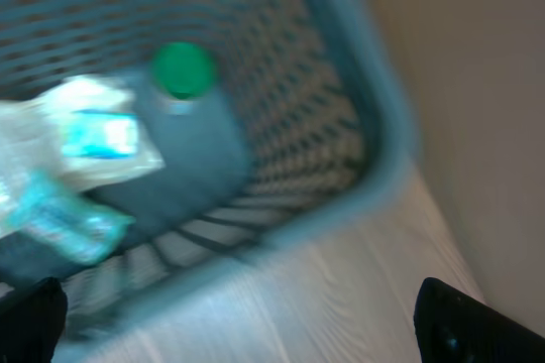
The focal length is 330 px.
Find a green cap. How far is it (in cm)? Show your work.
Position in the image: (183, 62)
Edges: (153, 71), (215, 71)
Apparent size = 215 - 153 = 62 px
Physical size ~ 7.5 cm
Depth = focal length * physical size / apparent size = 330 * 7.5 / 62 = 39.9 cm
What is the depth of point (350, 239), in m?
0.55
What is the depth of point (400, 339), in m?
0.54
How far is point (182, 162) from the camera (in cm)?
46.7
